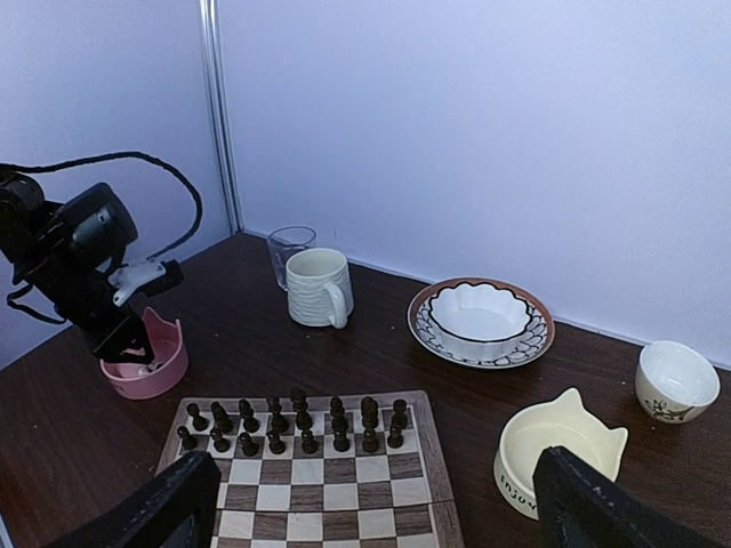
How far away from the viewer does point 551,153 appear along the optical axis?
49.1 centimetres

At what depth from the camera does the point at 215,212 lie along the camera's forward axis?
89.3 centimetres

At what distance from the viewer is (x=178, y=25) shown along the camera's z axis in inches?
25.47

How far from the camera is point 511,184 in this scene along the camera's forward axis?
54.4 cm

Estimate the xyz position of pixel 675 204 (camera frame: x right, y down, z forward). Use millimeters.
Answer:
(420, -91, 416)

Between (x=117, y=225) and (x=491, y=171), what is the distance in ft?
1.626

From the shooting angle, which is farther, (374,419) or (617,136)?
(617,136)

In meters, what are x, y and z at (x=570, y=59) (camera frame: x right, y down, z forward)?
(0.266, -0.282, 0.419)

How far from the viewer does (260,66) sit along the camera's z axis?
69.5cm

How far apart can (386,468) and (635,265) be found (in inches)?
17.62

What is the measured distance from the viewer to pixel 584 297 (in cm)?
54.7

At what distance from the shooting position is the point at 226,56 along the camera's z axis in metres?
0.730

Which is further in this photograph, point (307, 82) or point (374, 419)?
point (307, 82)

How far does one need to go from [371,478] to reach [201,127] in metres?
0.802

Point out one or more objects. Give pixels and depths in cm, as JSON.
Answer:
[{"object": "cream cat-eared bowl", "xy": [528, 446], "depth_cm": 35.4}, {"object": "small white cup", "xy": [676, 380], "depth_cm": 37.2}]

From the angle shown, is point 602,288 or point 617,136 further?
point 602,288

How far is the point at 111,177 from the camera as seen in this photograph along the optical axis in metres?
0.638

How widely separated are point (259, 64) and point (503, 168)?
1.719 feet
